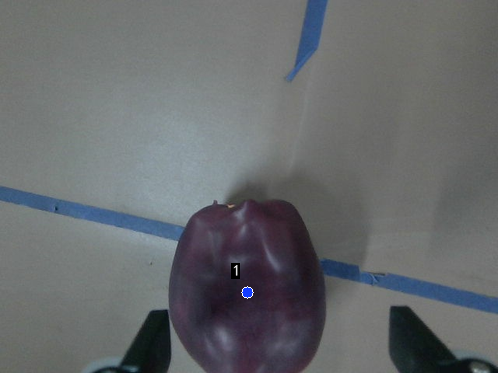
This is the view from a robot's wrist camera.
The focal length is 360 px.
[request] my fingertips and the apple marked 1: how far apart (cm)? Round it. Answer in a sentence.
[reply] The gap from the gripper tips to the apple marked 1 is around 2 centimetres.
